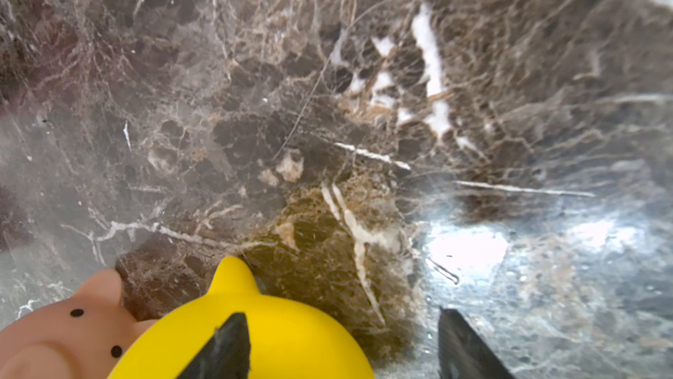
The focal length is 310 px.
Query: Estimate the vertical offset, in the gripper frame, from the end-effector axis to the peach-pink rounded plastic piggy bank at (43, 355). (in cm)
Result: down: 9.5 centimetres
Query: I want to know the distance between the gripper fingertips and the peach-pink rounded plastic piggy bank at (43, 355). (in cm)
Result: 21.1 centimetres
